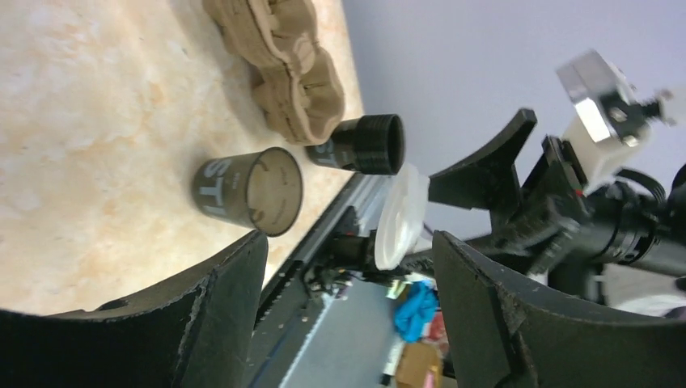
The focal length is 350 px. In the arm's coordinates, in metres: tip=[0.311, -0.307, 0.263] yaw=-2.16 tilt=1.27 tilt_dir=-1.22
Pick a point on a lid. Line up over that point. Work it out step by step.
Lid: pixel (399, 230)
Going straight down, the gripper lands at: (63, 220)
Error right in the image ≈ 0.112 m
Error up in the image ≈ -0.007 m
Image right, in the arm's axes = (cos(yaw), sin(yaw)) = (cos(-2.16), sin(-2.16)) = (-0.556, -0.831)
Image up, in the arm's axes = (-sin(yaw), cos(yaw)) = (0.831, -0.556)
Move = error right × image right + error up × image up = 0.112 × (-0.556, -0.831) + (-0.007) × (0.831, -0.556) = (-0.068, -0.089) m
New position = tip + move = (0.311, -0.307) + (-0.068, -0.089) = (0.243, -0.396) m
Distance to move = √((-0.068)² + (-0.089)²) = 0.112 m
Lined up already (within 0.02 m)? 0.112 ≥ 0.02, so no
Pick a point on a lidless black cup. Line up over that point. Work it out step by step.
Lidless black cup: pixel (246, 187)
Going straight down, the gripper lands at: (63, 220)
Error right in the image ≈ 0.101 m
Error up in the image ≈ 0.025 m
Image right, in the arm's axes = (cos(yaw), sin(yaw)) = (cos(-2.16), sin(-2.16)) = (-0.556, -0.831)
Image up, in the arm's axes = (-sin(yaw), cos(yaw)) = (0.831, -0.556)
Move = error right × image right + error up × image up = 0.101 × (-0.556, -0.831) + 0.025 × (0.831, -0.556) = (-0.035, -0.098) m
New position = tip + move = (0.311, -0.307) + (-0.035, -0.098) = (0.276, -0.405) m
Distance to move = √((-0.035)² + (-0.098)²) = 0.104 m
Lined up already (within 0.02 m)? 0.104 ≥ 0.02, so no
